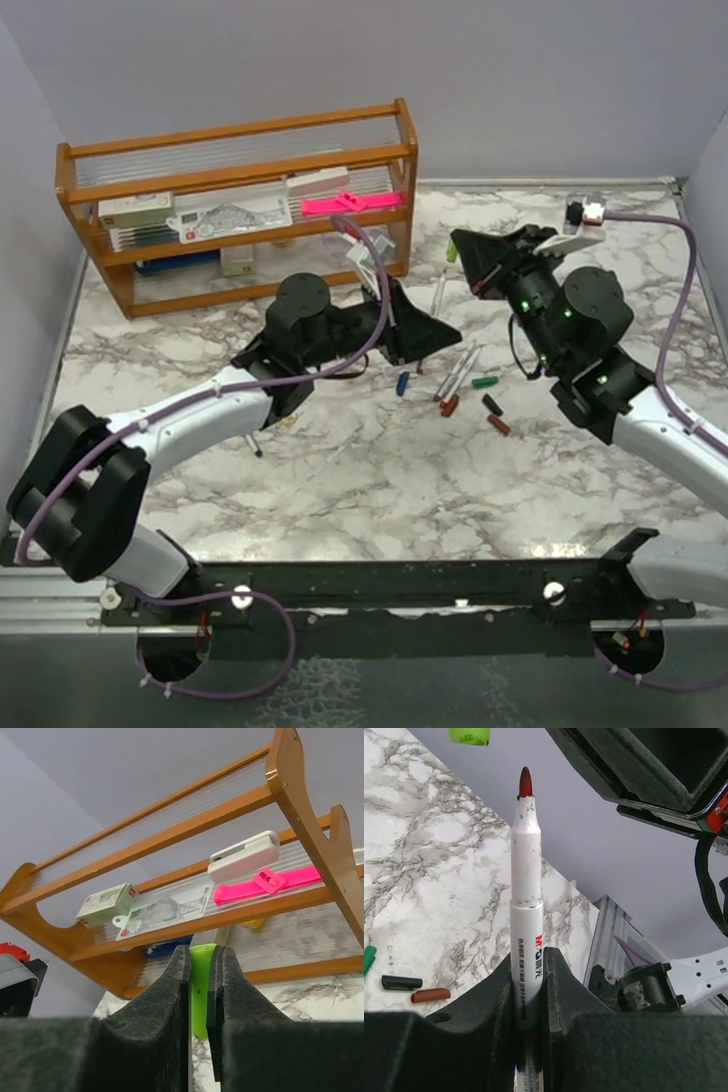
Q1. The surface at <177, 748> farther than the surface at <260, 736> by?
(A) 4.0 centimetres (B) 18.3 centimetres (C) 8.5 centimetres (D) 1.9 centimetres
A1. C

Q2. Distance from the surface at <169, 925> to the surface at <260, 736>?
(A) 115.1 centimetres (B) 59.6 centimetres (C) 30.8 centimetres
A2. C

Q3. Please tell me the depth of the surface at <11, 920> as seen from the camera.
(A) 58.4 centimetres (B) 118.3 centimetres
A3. A

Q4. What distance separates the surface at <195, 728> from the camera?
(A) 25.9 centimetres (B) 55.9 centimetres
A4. B

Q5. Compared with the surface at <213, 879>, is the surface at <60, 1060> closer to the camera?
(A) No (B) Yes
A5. B

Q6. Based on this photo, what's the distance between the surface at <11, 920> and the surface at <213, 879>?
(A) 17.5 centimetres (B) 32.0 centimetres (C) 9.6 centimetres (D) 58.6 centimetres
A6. B

